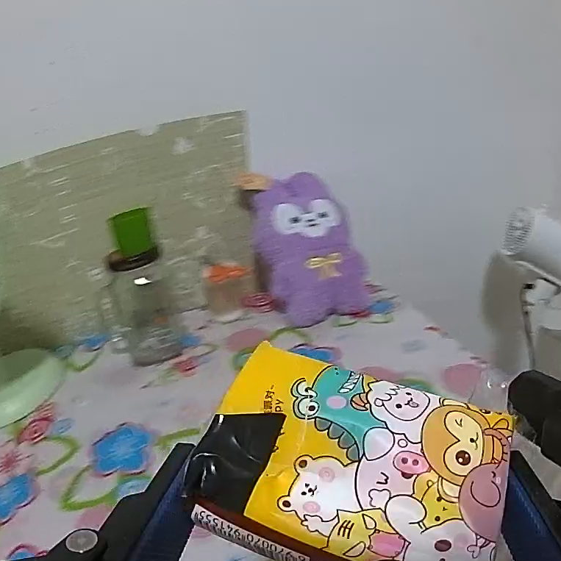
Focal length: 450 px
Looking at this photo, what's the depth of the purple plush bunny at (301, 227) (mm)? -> 582
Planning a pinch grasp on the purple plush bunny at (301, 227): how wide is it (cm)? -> 11.6
